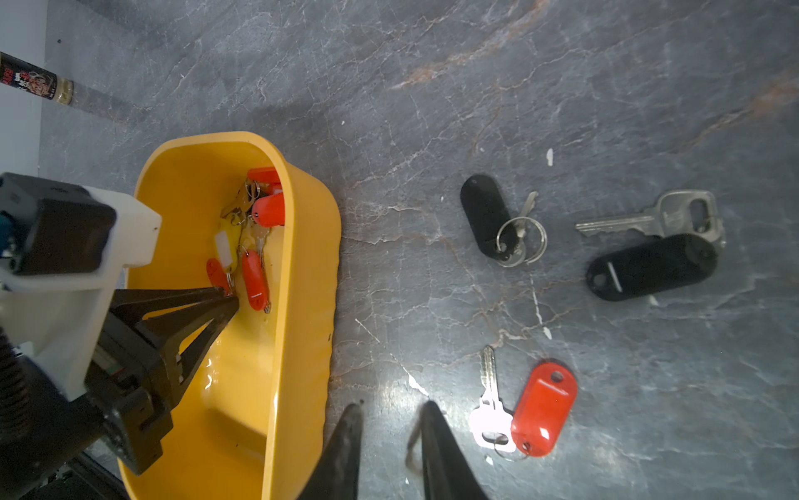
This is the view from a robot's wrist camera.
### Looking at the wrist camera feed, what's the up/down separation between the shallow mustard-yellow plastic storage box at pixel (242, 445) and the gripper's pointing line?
down 16.3 centimeters

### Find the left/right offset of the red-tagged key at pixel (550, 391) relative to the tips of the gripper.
right 8.4 centimeters

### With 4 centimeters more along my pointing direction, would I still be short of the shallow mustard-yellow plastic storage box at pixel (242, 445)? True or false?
true

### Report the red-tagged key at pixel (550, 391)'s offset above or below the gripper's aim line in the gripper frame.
down 4.2 centimeters

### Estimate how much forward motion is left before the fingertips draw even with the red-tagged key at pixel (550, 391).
4.0 centimeters

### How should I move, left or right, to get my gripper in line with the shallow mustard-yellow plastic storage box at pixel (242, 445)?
left

